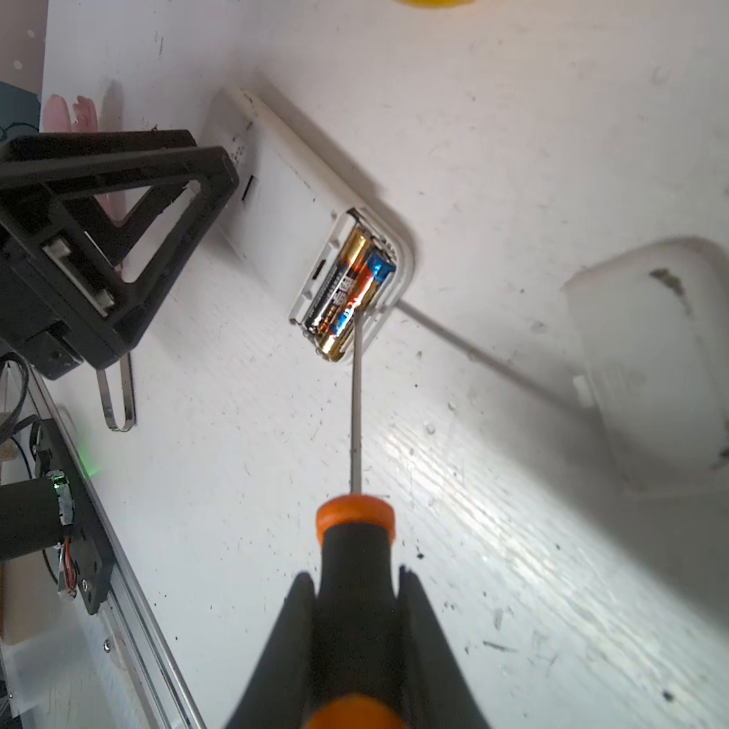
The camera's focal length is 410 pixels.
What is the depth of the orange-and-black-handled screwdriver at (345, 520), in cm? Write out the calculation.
True size ≈ 1.8 cm
Opposite edges: (316, 520), (394, 520)
Size in pixels = 394 − 316 = 78 px
Distance from the camera = focal length × true size / size in pixels = 410 × 1.8 / 78 = 9.5 cm
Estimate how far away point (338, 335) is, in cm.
15.6
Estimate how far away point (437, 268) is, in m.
0.139
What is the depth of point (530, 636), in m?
0.124
